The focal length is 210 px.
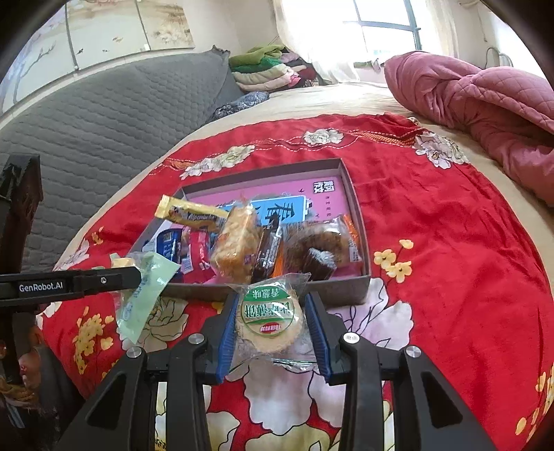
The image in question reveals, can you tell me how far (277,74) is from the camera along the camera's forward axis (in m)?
1.394

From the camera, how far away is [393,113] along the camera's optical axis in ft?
1.836

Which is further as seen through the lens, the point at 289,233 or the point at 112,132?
the point at 112,132

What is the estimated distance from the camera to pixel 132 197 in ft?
1.617

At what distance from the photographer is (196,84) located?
1013 millimetres

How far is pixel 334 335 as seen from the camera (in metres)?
0.079

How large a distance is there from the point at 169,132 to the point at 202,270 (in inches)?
38.62

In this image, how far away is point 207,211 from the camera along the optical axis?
24.1cm

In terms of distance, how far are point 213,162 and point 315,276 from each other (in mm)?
447

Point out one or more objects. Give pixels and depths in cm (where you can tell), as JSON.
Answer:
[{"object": "round biscuit packet", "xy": [268, 317], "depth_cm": 9.9}, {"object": "pink quilt", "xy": [485, 104]}]

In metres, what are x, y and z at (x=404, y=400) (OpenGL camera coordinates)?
(0.044, -0.053, -0.047)

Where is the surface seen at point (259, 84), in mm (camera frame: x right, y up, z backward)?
(-132, 1370, -1466)

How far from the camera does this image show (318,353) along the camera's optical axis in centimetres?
7.8

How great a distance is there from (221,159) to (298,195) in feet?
0.933

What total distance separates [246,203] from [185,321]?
0.140 m

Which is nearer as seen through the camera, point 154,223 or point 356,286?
point 356,286

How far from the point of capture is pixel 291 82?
1.435m

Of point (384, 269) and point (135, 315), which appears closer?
point (135, 315)
